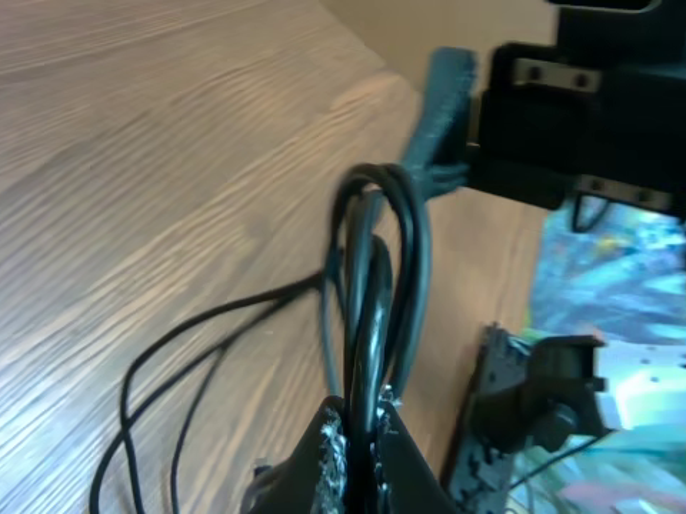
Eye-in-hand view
How far does the point at <162, 53> lie from the point of view of this shot? Tell me briefly. Answer: Maybe 58.4 cm.
Which is at less depth: the point at <596, 197> or the point at <93, 413>? Answer in a sentence. Answer: The point at <596, 197> is the nearer one.
What's the distance to the point at <683, 183> from the camera position? Tell me briefly. Answer: Estimated at 18.3 cm.
What's the distance from my viewpoint to the point at <355, 130>? Tell me briefly. Answer: About 70.7 cm from the camera.
hey which is further back, the point at <422, 404> or the point at <595, 154>
Answer in a sentence. Answer: The point at <422, 404> is the more distant one.
